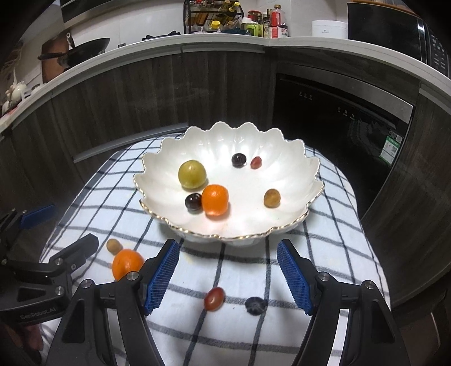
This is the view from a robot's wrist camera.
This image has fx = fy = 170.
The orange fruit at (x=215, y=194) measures 3.6 cm across.
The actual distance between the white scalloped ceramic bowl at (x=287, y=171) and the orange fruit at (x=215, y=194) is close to 14.9 cm.
